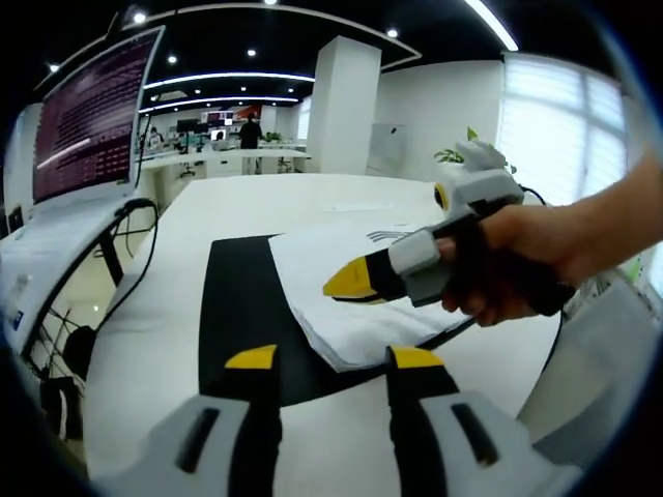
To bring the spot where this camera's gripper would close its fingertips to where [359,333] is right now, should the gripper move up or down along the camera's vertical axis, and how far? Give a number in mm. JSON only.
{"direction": "down", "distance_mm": 33}

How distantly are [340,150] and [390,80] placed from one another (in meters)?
2.024

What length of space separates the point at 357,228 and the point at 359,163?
2850mm

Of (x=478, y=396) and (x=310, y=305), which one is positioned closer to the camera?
(x=478, y=396)

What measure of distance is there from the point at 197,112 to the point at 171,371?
7.739 m

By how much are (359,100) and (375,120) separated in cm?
114.9

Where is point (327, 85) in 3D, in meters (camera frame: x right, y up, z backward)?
(-0.081, 2.171, -2.312)

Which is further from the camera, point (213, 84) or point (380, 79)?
point (213, 84)

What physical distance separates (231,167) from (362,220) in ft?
6.474

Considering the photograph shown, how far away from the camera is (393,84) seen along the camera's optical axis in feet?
9.831

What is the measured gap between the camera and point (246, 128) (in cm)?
363.8

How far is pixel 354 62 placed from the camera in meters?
2.159

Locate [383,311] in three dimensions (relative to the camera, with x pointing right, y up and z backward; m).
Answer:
(0.060, -0.076, -0.251)

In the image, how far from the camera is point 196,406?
4.9 centimetres

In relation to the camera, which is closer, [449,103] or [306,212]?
[306,212]

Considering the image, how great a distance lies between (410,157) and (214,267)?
3.331 m

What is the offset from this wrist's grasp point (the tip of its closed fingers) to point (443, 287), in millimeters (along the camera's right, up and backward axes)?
(74, 31, -24)

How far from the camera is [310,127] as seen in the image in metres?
2.857

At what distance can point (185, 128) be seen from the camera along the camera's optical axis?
3.758 m

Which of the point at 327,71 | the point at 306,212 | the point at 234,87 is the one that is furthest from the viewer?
the point at 234,87

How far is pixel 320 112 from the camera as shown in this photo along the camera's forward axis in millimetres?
2555

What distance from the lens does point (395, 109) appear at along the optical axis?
10.108 feet

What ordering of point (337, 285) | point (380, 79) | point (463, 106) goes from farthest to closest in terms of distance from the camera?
1. point (380, 79)
2. point (463, 106)
3. point (337, 285)

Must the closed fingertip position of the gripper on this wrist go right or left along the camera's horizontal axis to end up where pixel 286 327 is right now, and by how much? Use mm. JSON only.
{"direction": "left", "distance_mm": 55}

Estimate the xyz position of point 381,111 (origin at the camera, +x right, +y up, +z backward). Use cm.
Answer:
(87.0, 250.1, -334.5)

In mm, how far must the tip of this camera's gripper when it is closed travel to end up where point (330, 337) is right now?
104

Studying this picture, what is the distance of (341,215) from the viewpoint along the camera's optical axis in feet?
1.816
